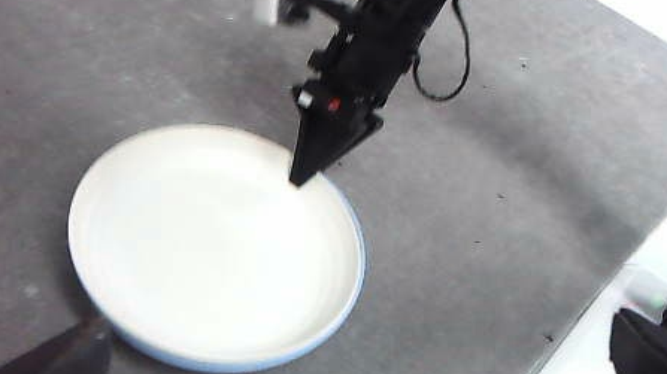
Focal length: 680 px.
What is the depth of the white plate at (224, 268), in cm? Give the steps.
Real size ≈ 21.9 cm
Edge pixels: (70, 248), (363, 248)
Size in the image = 363 - 70 = 293 px
Depth = focal length · real size / size in the image = 680 · 21.9 / 293 = 50.8 cm
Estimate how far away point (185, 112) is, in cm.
65.7
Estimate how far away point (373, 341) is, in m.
0.522
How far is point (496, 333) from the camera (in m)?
0.561
